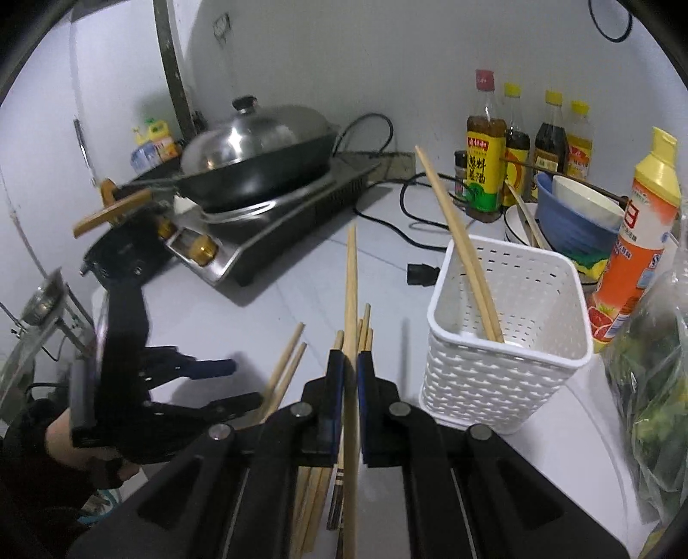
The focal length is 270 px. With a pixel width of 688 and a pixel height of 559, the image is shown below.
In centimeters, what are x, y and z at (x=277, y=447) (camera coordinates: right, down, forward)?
(-1.9, 4.3, 6.0)

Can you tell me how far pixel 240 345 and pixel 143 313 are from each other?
0.18 m

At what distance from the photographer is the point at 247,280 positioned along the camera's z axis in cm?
37.0

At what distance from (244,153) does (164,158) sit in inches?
30.48

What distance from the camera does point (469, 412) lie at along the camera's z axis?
165mm

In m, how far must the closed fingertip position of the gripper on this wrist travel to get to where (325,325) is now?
0.17

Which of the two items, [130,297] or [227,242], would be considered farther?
[227,242]

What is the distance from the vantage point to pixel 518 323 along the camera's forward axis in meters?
0.20

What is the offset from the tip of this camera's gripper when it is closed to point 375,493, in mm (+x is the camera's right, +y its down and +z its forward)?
(20, 122, 28)

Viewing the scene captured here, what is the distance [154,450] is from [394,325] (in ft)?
0.83

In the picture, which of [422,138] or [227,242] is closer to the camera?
[227,242]

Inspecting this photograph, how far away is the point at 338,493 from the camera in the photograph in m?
0.16

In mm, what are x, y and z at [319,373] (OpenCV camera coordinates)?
(-28, 84, 252)

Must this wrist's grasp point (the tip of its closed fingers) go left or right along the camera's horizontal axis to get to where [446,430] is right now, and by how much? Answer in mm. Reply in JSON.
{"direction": "right", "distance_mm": 30}

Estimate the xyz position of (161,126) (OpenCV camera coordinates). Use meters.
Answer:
(-0.751, -0.650, 0.707)

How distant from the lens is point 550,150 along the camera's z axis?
0.29m

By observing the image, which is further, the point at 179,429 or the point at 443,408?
the point at 443,408

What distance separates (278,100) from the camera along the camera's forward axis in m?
0.61

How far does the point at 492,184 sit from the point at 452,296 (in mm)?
290

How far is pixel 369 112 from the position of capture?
0.51 m

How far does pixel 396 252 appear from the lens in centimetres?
37.9

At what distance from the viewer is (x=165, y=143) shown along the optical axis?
2.422 feet

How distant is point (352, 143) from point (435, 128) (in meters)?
0.22

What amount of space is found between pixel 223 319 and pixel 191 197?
0.712ft

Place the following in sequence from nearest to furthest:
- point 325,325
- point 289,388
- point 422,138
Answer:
point 289,388, point 325,325, point 422,138

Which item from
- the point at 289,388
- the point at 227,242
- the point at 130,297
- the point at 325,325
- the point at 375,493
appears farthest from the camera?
the point at 227,242

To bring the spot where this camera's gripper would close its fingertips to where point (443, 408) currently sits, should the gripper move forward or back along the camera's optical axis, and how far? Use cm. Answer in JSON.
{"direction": "forward", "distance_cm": 5.0}
